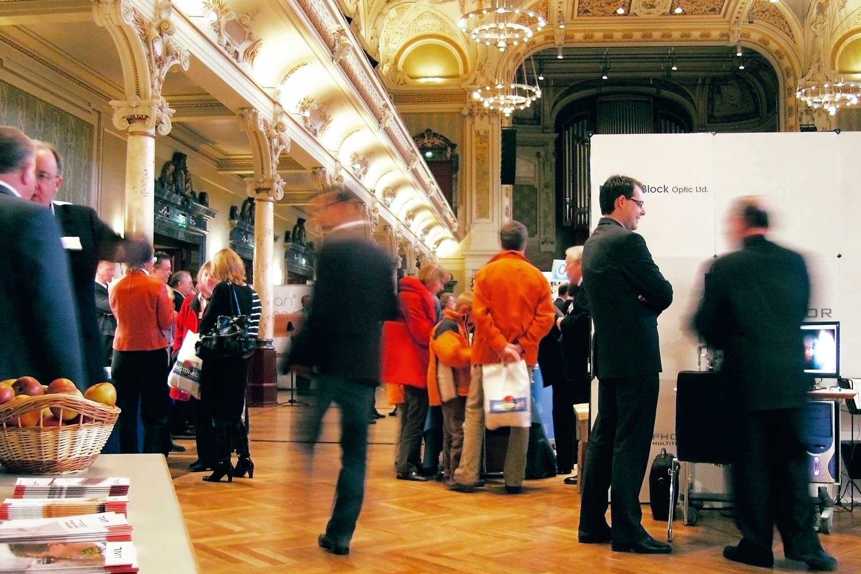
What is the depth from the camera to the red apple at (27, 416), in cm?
154.5
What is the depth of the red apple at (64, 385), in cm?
165.5
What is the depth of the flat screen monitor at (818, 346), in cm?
430.9
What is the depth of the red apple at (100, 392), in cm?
173.8
